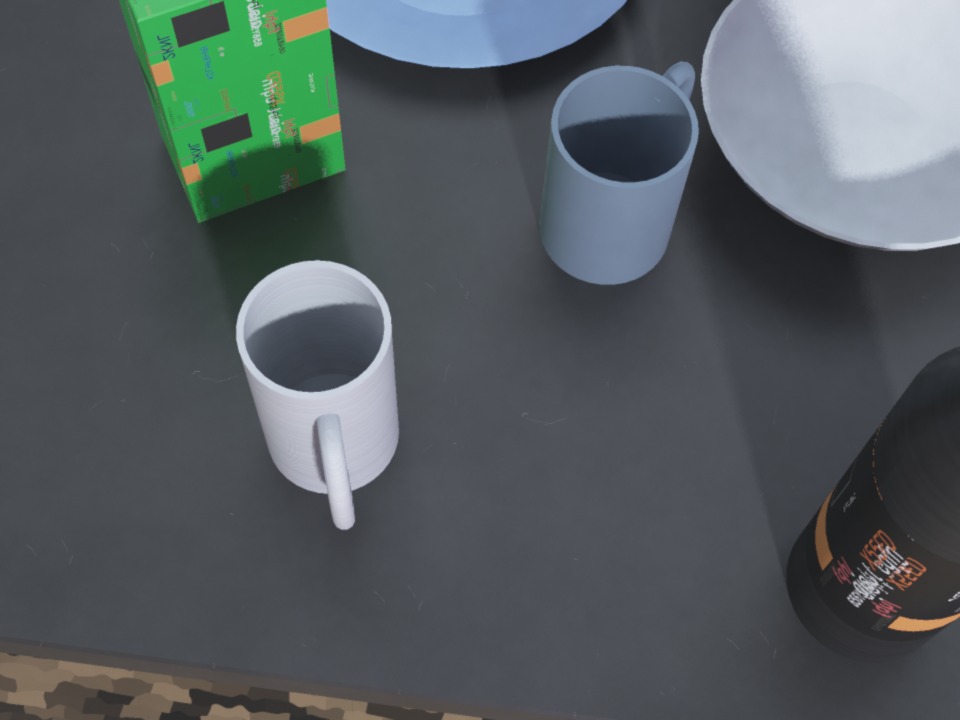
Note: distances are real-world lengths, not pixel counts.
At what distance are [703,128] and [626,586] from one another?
0.270 meters

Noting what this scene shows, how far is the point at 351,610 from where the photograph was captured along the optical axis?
0.661 metres

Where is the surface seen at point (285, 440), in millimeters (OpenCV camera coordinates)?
(-88, 36, 634)

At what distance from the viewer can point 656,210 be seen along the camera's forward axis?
681 mm

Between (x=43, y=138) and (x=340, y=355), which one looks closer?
(x=340, y=355)

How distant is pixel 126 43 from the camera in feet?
2.621

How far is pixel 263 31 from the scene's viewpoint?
63.8 centimetres

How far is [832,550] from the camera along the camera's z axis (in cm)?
59.6

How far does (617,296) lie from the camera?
736 millimetres

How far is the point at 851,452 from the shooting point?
701 millimetres

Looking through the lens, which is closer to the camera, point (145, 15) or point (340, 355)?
point (145, 15)

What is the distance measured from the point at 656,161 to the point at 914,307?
0.157 meters

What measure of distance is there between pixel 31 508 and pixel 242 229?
0.597 feet

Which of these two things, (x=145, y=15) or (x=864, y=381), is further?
(x=864, y=381)

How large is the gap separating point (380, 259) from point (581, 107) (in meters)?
0.133

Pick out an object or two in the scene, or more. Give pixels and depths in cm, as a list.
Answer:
- bowl (843, 114): 78.5 cm

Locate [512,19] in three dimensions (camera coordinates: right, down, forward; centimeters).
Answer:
(1.9, -19.5, 80.3)

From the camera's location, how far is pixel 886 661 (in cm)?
65.6
